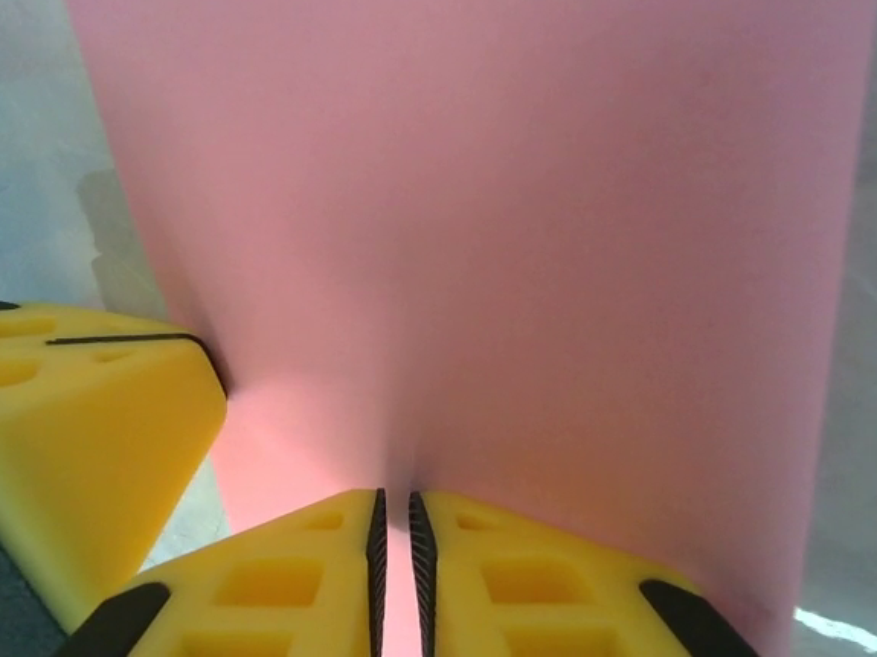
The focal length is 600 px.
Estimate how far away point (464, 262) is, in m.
0.071
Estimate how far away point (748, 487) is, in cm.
6.6
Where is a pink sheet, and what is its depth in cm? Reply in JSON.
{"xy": [493, 195], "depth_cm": 6.6}
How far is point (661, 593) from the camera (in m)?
0.060
